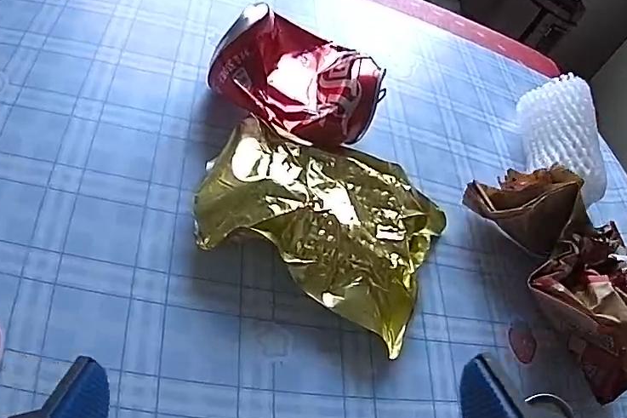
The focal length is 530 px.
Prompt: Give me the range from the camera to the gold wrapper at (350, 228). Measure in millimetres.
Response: approximately 255 mm

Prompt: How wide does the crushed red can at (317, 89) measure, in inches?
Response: approximately 3.8 in

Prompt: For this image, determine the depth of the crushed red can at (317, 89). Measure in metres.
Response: approximately 0.300 m

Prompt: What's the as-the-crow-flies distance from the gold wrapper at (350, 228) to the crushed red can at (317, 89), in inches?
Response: approximately 3.7 in

